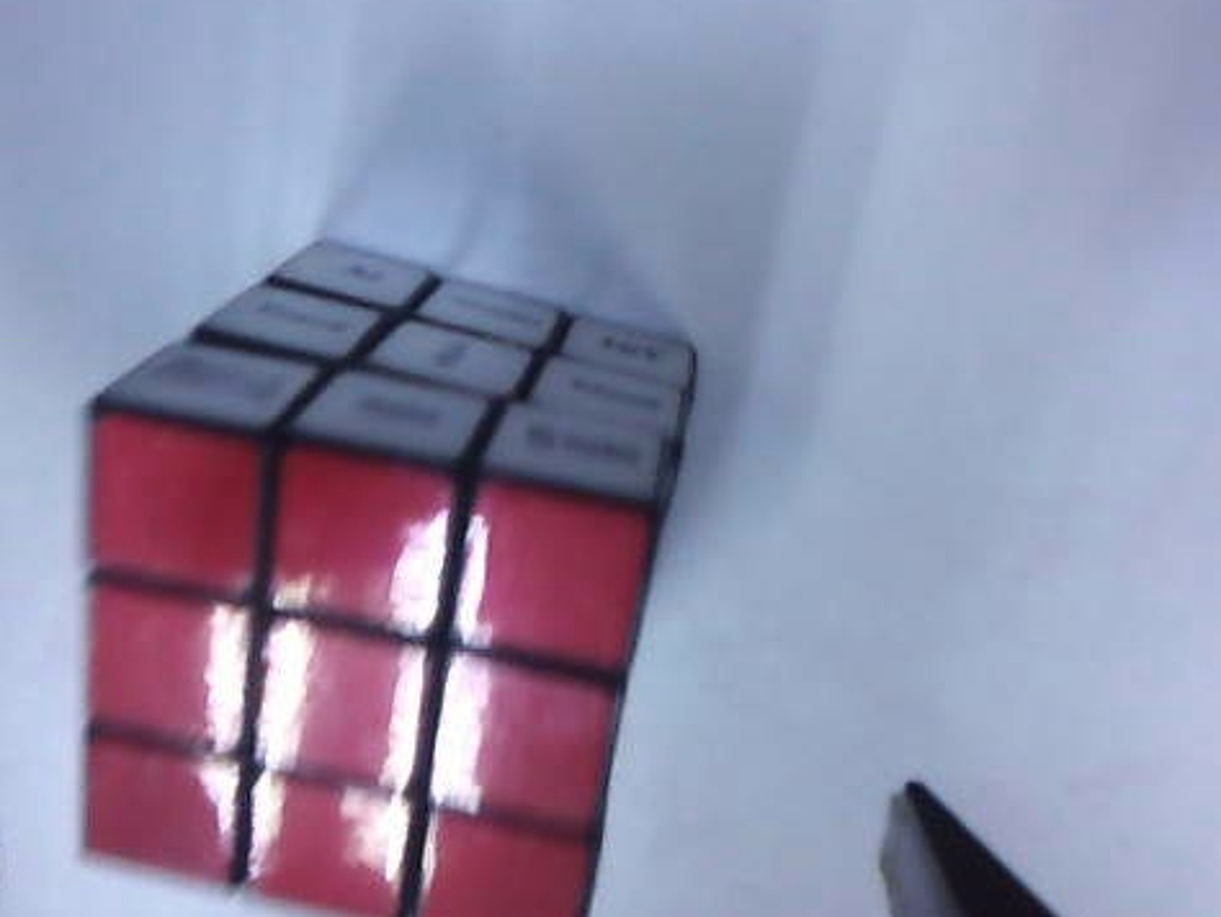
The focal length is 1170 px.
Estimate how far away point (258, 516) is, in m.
0.118
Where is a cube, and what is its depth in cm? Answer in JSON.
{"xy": [374, 501], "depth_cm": 11.6}
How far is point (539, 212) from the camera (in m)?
0.165
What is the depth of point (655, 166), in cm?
16.1
